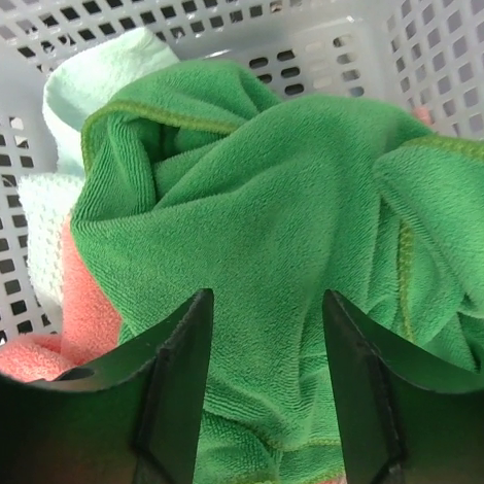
Check whether the cloth seen at (31, 357) lies right of the TCP. (yes/no)
No
Am I to the right of the bright green towel seen at (234, 191), meaning I should slide left? (yes/no)
Yes
Tell me how much farther the gripper must advance to line up with the bright green towel seen at (234, 191). Reply in plain English.
Close to 3.2 cm.
